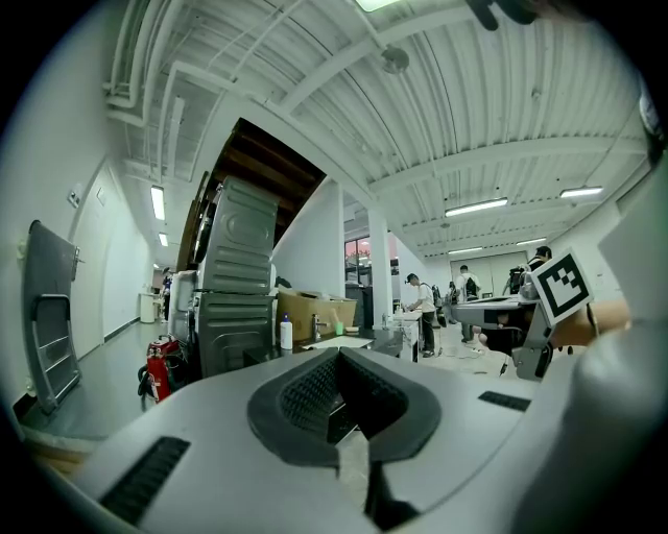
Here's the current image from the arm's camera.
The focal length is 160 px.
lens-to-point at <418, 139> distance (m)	1.48
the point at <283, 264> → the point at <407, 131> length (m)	2.56
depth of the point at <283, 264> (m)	2.56
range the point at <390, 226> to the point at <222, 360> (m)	3.62
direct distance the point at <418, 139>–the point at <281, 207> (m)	2.01
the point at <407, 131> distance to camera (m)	1.41
